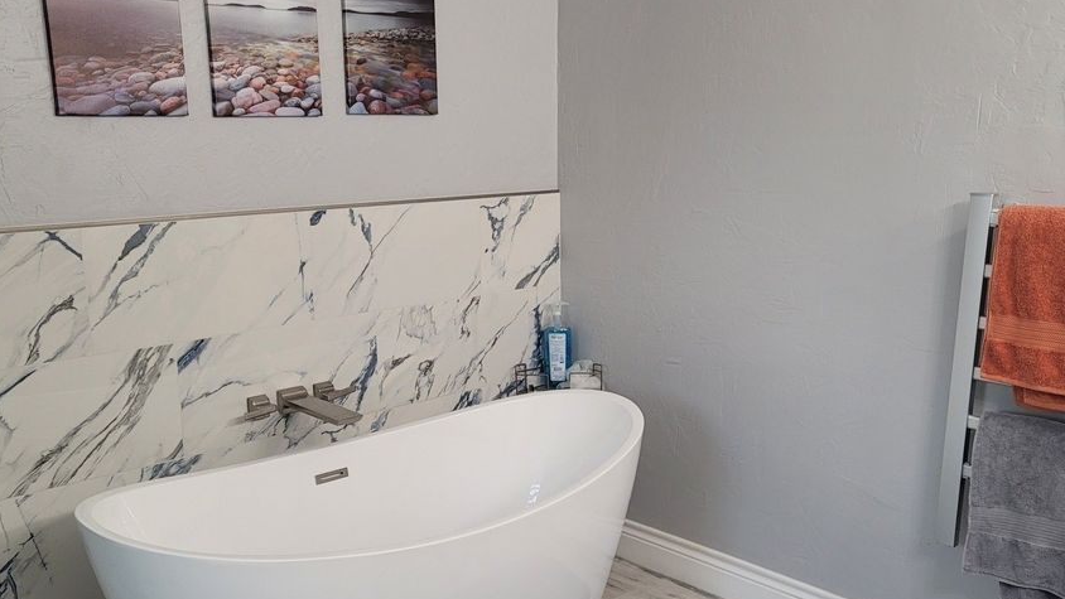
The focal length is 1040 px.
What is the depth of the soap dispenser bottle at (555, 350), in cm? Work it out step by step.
Opposite edges: (557, 301), (556, 388)
Actual span ≈ 28.1 cm
Span in the image = √((557 − 556)² + (388 − 301)²) = 87 px
Distance = focal length × actual span / span in the image = 1040 × 28.1 / 87 = 335.9 cm
